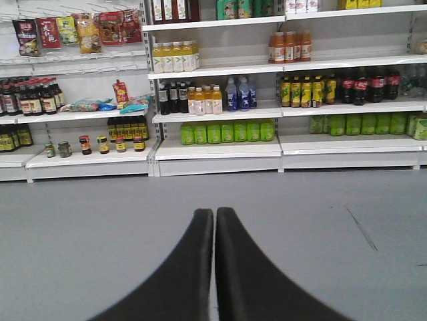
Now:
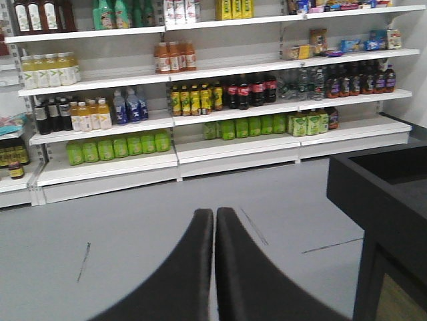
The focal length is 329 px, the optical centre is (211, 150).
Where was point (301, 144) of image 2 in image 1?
[423, 148]
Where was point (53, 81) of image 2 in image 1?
[177, 67]
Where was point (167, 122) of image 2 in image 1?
[275, 112]
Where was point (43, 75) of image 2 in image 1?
[169, 61]
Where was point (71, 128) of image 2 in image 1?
[187, 111]
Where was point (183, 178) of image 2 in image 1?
[284, 170]
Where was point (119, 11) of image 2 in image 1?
[242, 1]
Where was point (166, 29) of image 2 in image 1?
[286, 19]
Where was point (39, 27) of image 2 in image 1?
[170, 17]
